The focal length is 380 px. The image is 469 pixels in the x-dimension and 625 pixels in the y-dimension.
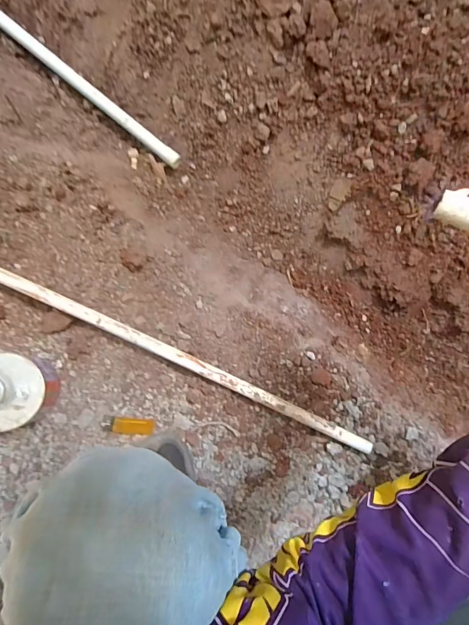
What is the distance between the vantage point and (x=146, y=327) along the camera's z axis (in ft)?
1.967

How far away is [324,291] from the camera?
0.757 m

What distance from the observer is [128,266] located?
604 mm

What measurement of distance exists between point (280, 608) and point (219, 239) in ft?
1.991

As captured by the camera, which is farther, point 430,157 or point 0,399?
point 430,157

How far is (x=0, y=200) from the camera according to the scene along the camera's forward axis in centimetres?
58.9

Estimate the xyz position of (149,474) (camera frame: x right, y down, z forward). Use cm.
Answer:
(-4.9, 9.4, 21.7)

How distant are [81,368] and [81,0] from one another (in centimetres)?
59.3

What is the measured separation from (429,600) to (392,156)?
61.5cm

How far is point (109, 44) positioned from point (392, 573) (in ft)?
2.708

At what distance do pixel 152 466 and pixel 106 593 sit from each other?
6.9 cm

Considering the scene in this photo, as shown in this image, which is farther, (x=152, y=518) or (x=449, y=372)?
(x=449, y=372)

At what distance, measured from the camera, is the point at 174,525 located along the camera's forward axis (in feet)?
0.625

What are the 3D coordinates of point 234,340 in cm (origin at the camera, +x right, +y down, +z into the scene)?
(0.1, 4.5, 58.4)

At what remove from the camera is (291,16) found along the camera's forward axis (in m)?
0.611

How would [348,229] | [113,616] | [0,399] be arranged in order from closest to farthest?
[113,616]
[0,399]
[348,229]

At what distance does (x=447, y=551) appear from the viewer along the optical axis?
0.722ft

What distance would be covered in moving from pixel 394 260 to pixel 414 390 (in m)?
0.275

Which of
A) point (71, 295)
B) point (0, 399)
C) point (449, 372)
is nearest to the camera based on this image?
point (0, 399)

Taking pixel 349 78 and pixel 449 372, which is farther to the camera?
pixel 449 372

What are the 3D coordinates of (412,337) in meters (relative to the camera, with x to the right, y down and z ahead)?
(0.363, 0.052, 0.760)

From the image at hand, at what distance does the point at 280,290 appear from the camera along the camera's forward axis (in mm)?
728

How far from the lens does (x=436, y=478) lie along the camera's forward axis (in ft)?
0.812
